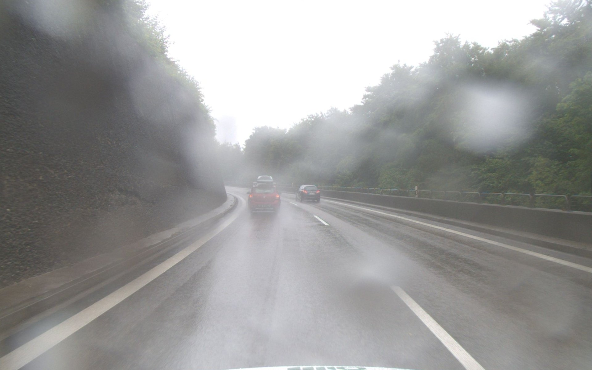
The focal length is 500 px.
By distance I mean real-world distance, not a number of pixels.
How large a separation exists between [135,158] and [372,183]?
57.6 m

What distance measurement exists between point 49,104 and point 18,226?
9.54ft

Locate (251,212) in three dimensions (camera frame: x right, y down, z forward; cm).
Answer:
(-247, 147, 2480)

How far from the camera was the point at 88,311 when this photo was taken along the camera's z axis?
20.0ft

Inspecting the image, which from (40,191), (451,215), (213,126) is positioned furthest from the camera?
(213,126)

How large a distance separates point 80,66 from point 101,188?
2.87 m

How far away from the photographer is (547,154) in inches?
1139

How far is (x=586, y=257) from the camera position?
10.8 metres

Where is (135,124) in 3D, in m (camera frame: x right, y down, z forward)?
(-4.88, -1.61, 14.67)

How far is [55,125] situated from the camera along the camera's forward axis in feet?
30.6

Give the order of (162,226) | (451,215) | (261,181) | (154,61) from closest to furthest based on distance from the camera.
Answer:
(162,226) < (154,61) < (451,215) < (261,181)

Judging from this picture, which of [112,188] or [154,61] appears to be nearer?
[112,188]

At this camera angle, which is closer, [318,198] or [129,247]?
[129,247]

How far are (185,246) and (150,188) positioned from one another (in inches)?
118

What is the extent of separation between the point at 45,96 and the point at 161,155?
7849mm

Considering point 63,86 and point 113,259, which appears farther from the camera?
point 63,86

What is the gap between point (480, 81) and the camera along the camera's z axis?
4435cm

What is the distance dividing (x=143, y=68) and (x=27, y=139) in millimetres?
10619

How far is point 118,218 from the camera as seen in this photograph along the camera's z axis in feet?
36.2

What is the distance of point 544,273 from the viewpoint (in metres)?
9.06

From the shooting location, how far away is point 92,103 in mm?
11472

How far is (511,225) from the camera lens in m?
16.5

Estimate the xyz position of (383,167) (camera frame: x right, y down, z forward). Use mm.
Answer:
(9806, -1595, 59470)
